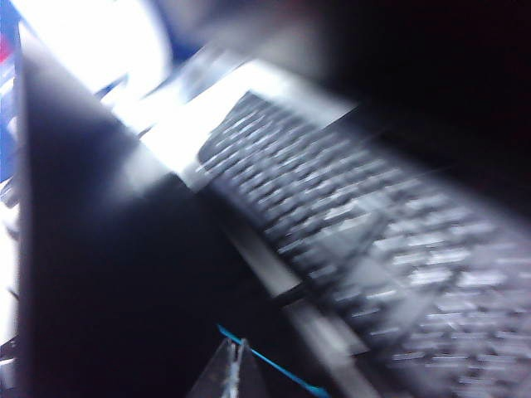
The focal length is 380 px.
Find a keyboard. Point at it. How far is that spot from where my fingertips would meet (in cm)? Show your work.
Where the fingertips would meet: pixel (235, 344), depth ~ 9.6 cm
Keyboard: pixel (393, 249), depth ~ 31.7 cm
Ahead = object depth - fingertip depth = 31.7 - 9.6 = 22.1 cm
Right of the fingertips ~ 11.2 cm
Down from the fingertips ~ 0.6 cm
Total distance = sqrt(ahead**2 + right**2 + down**2) = sqrt(22.1**2 + 11.2**2 + 0.6**2) = 24.8 cm
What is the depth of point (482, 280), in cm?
27.0
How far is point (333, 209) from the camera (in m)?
0.37
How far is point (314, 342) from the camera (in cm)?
29.8
